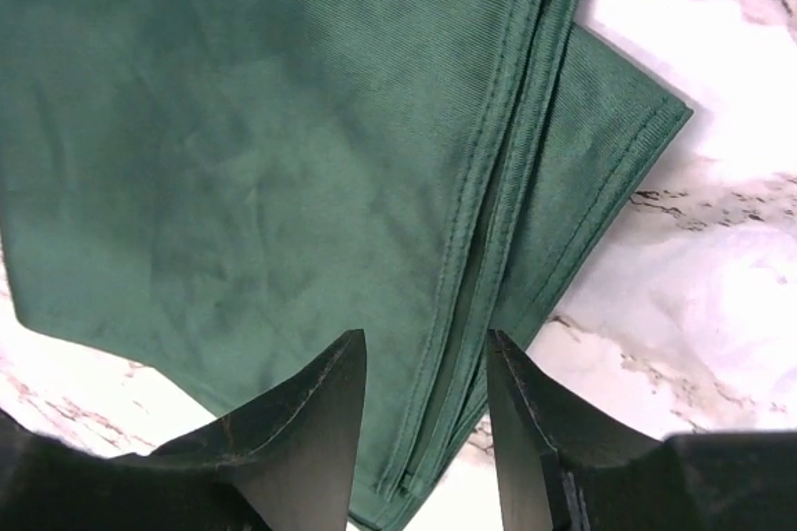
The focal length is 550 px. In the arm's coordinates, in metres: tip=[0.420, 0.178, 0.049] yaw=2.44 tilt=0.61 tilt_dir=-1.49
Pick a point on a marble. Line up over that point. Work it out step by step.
Marble: pixel (724, 309)
Going straight down, the gripper lands at: (467, 297)
Error right in the picture ≈ 0.072 m
Error up in the picture ≈ 0.010 m, ignoring height (the point only appears below the landing spot because of the viewpoint)
Picture right, in the arm's axes = (cos(yaw), sin(yaw)) = (cos(2.44), sin(2.44)) = (-0.764, 0.645)
Picture up, in the arm's axes = (-sin(yaw), cos(yaw)) = (-0.645, -0.764)
Move = error right × picture right + error up × picture up = 0.072 × (-0.764, 0.645) + 0.010 × (-0.645, -0.764) = (-0.061, 0.039) m
Goal = tip + move = (0.420, 0.178) + (-0.061, 0.039) = (0.359, 0.217) m
Distance to move = √((-0.061)² + 0.039²) = 0.072 m
Lined up before the move (within 0.02 m)? 0.072 ≥ 0.02, so no
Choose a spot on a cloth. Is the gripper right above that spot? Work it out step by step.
Cloth: pixel (274, 144)
Going straight down, the gripper lands at: (467, 297)
Error right in the picture ≈ -0.072 m
Error up in the picture ≈ 0.041 m
Picture right, in the arm's axes = (cos(yaw), sin(yaw)) = (cos(2.44), sin(2.44)) = (-0.764, 0.645)
Picture up, in the arm's axes = (-sin(yaw), cos(yaw)) = (-0.645, -0.764)
Move = error right × picture right + error up × picture up = -0.072 × (-0.764, 0.645) + 0.041 × (-0.645, -0.764) = (0.029, -0.078) m
Goal = tip + move = (0.420, 0.178) + (0.029, -0.078) = (0.449, 0.100) m
Distance to move = √(0.029² + (-0.078)²) = 0.083 m
Lined up (within 0.02 m)? 0.083 ≥ 0.02, so no
